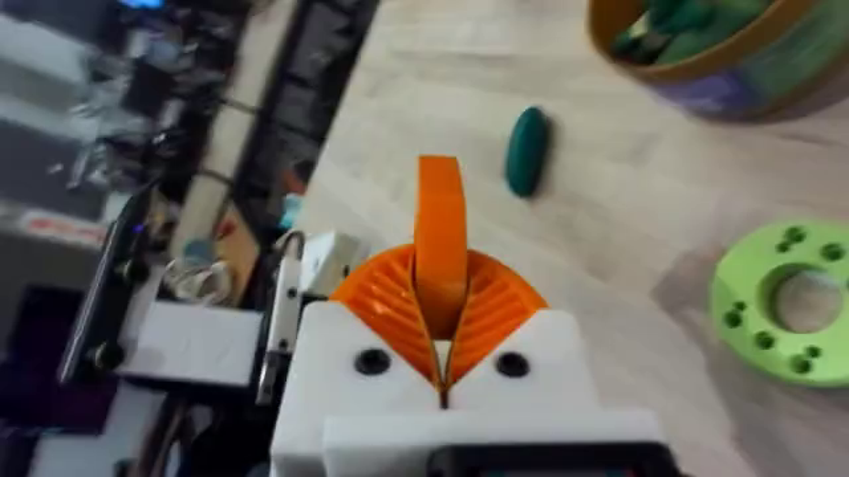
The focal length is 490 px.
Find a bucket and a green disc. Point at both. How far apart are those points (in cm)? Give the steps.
Bucket: at (747, 77), depth ≈ 27.1 cm
Green disc: at (800, 245), depth ≈ 26.2 cm
Gap across the image ≈ 9.7 cm
Depth gap = 27.1 − 26.2 = 0.9 cm
Straight-line distance = √(gap across the image² + depth gap²) = √(9.7² + 0.9²) = 9.7 cm
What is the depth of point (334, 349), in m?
0.123
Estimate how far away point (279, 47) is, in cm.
209.0
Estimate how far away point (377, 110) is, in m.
0.806
